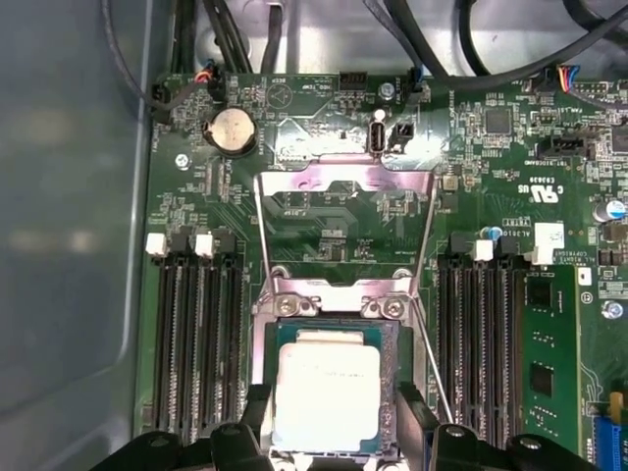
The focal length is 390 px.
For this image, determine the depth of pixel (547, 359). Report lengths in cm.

Roughly 15.0 cm.

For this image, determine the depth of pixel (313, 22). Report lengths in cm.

Roughly 20.2 cm.

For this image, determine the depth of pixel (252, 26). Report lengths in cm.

Roughly 20.5 cm.

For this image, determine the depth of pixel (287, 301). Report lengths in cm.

Roughly 16.9 cm.

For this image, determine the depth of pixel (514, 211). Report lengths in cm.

Roughly 17.6 cm.

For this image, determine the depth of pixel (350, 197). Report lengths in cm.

Roughly 17.9 cm.

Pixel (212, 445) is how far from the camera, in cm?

Roughly 9.6 cm.

